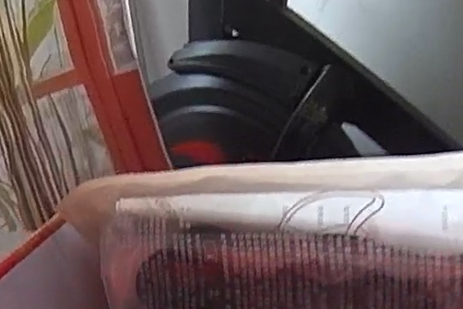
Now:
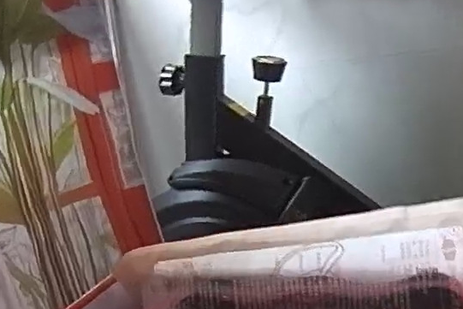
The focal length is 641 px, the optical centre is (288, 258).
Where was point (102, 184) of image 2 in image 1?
[87, 70]
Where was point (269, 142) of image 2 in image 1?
[286, 24]
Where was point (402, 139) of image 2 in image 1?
[437, 28]
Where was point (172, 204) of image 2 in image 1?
[171, 90]
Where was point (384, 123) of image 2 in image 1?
[418, 9]
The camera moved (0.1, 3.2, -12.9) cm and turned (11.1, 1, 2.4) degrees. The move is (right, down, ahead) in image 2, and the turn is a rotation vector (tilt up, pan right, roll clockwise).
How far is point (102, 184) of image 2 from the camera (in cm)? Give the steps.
In image 1: (87, 70)
Lens distortion: too large to triangulate
Depth: about 86.5 cm
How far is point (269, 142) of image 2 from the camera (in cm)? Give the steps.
In image 1: (286, 24)
Lens distortion: too large to triangulate
Depth: about 98.9 cm
